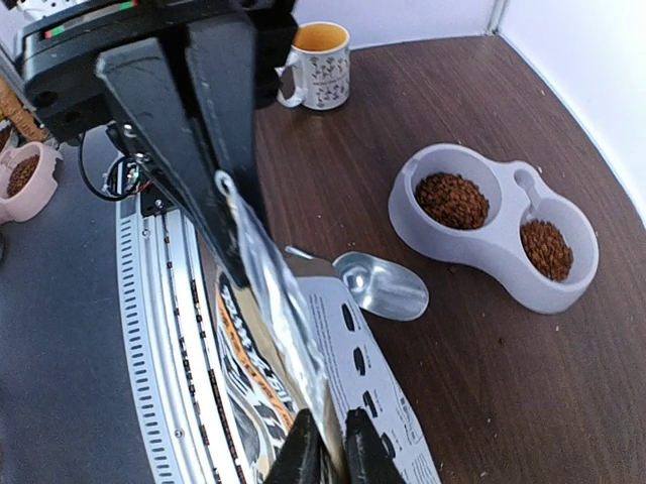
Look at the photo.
Lining my fingers up with the bowl at pixel 515,189 takes a sideways move of 9 in right.
The metal scoop is located 11 in from the end effector's fingertips.
Projected onto the approach axis, the distance from the fingertips to the bowl at pixel 515,189 comes to 13 in.
